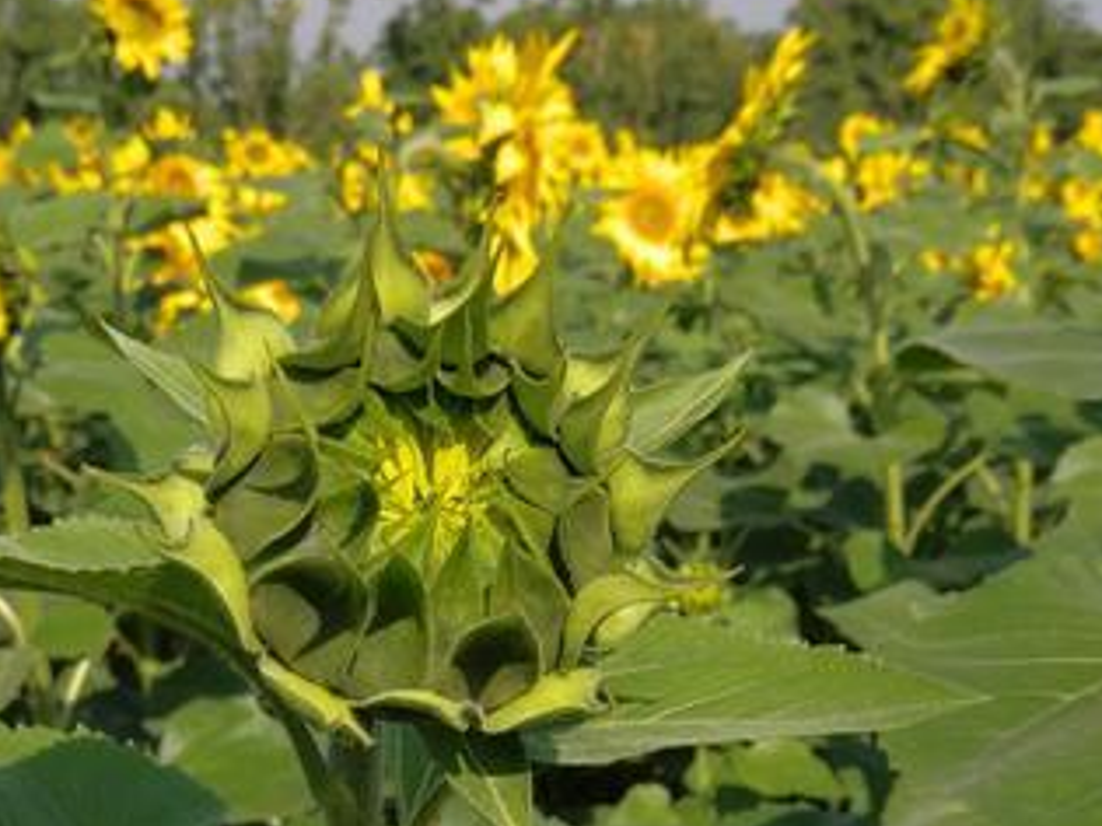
how wide is the sunflower head at 425,502, more than 20 centimeters? Reply YES or NO.
Answer:
NO.
